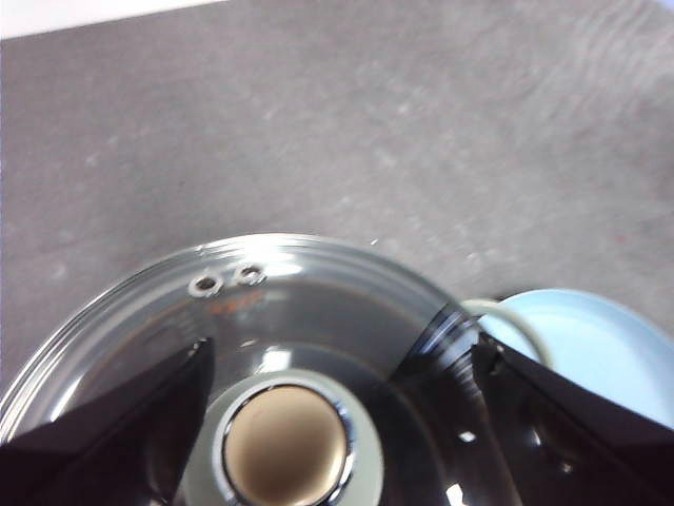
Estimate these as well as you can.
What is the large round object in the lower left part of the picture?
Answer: It is a transparent lid with a metal rim and a round knob.
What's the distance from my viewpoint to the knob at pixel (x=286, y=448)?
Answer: It's about 15.5 cm away.
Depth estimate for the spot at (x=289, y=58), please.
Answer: 57.8 cm from the camera.
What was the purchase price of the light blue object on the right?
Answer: The photo does not show its price.
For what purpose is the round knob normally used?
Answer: Gripping and lifting the lid.
